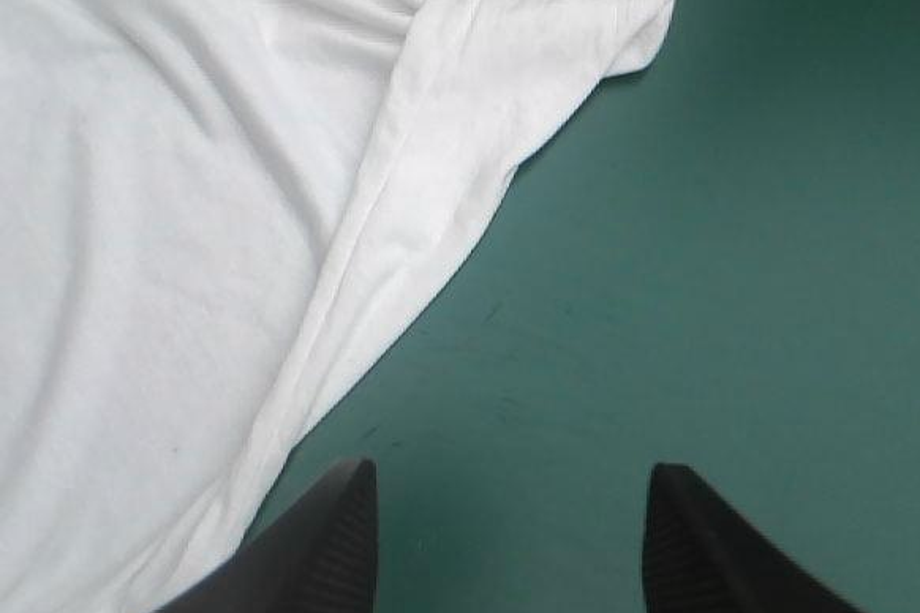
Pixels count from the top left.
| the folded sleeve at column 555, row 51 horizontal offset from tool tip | right: 25 mm |
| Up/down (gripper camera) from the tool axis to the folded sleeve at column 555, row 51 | up |
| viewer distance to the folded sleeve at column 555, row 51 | 425 mm |
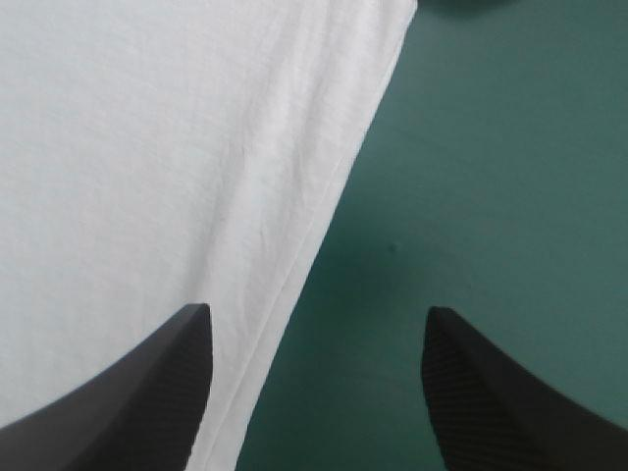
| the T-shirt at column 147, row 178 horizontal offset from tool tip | left: 76 mm |
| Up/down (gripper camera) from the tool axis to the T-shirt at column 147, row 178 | up |
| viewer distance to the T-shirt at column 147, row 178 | 218 mm |
